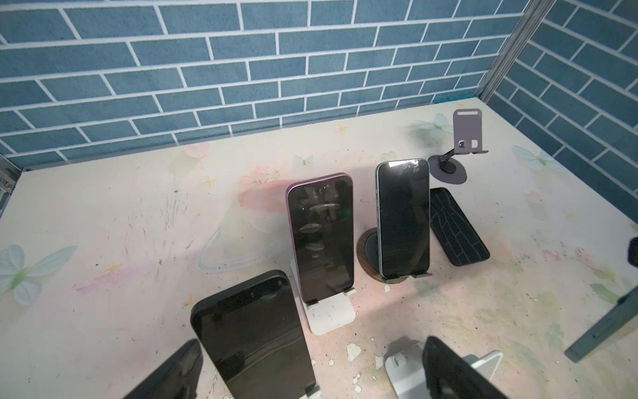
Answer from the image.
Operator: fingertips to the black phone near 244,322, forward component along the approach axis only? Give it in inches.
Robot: 2.0 inches
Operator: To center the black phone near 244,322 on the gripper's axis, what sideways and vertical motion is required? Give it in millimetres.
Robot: left: 50 millimetres and down: 53 millimetres
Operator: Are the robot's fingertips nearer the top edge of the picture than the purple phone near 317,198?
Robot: no
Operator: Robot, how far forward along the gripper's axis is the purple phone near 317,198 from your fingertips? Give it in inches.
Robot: 5.6 inches
